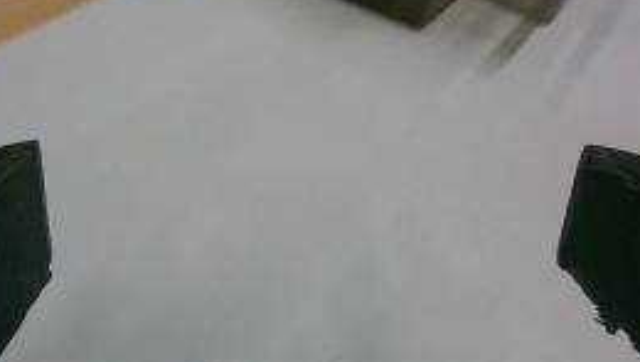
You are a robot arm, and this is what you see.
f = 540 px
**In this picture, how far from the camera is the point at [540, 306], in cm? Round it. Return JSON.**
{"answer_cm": 23}

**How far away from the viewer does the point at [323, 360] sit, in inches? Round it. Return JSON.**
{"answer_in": 8}

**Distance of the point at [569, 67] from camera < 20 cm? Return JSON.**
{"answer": false}

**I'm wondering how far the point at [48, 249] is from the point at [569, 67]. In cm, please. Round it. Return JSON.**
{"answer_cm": 34}

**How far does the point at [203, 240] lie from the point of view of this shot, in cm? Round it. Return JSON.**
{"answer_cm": 22}

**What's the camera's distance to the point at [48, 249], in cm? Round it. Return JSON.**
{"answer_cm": 8}

